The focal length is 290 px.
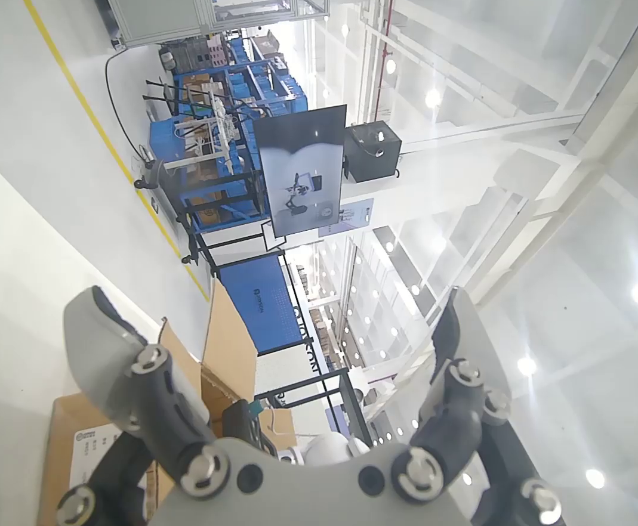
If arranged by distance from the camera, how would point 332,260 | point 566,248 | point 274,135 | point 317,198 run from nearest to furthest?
point 274,135 → point 317,198 → point 566,248 → point 332,260

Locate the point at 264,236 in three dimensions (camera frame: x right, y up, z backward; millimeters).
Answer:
(-706, 343, -3724)

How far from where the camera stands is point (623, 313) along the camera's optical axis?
3393 millimetres

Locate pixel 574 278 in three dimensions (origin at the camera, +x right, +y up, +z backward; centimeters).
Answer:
(355.4, -21.2, -388.4)

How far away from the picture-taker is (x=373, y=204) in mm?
3985

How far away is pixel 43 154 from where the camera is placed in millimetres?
1250

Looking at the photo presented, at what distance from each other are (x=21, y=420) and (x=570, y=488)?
5926 mm

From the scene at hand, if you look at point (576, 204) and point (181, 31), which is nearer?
point (181, 31)

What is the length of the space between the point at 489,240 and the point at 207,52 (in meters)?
5.153

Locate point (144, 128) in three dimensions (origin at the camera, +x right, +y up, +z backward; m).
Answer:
(-1.705, 1.321, -2.751)

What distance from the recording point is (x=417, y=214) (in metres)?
4.388

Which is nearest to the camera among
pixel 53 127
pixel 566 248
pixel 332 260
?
pixel 53 127

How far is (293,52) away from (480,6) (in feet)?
10.765

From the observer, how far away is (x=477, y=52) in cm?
399.6

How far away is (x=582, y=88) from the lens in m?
3.356

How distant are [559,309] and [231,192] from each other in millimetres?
4696

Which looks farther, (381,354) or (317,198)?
(381,354)

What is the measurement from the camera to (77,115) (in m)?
1.618

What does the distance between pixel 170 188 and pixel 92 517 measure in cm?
304.0

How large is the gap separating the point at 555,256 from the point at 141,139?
542.1cm

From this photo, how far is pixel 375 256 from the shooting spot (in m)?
5.964

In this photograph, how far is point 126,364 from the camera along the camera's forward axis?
0.268 feet

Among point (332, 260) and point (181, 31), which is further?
point (332, 260)
